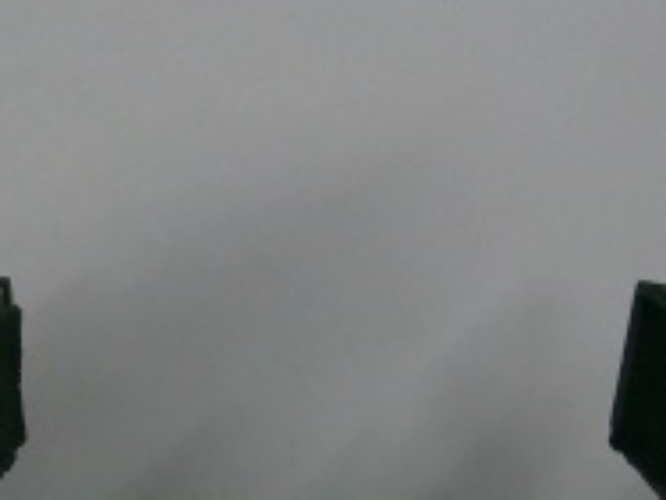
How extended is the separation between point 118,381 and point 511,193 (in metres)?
0.090

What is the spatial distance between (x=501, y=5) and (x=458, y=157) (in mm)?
49

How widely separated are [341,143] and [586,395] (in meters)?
0.071

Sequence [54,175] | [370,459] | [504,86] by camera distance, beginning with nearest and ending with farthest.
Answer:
1. [370,459]
2. [54,175]
3. [504,86]

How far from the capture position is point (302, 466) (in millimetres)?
134

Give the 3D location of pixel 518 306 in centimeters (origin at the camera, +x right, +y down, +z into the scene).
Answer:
(3.6, 1.1, 15.5)

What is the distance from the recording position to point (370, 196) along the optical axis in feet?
0.537

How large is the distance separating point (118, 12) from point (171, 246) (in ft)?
0.218

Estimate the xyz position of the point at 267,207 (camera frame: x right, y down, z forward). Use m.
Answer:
(-0.014, -0.009, 0.160)

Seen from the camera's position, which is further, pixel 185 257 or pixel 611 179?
pixel 611 179

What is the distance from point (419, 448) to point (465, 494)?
0.011m

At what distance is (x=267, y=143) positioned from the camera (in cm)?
16.8

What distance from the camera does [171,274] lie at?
0.150m

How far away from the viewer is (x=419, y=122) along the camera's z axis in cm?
17.5

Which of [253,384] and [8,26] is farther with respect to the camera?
[8,26]

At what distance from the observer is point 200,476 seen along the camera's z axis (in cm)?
13.1

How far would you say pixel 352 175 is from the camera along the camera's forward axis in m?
0.166

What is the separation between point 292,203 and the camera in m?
0.161

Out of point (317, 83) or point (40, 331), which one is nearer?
point (40, 331)

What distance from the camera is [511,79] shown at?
0.184 metres

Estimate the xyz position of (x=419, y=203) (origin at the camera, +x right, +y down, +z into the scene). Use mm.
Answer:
(18, -9, 164)

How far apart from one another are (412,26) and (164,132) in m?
0.066

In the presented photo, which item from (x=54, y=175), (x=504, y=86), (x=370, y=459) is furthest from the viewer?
(x=504, y=86)
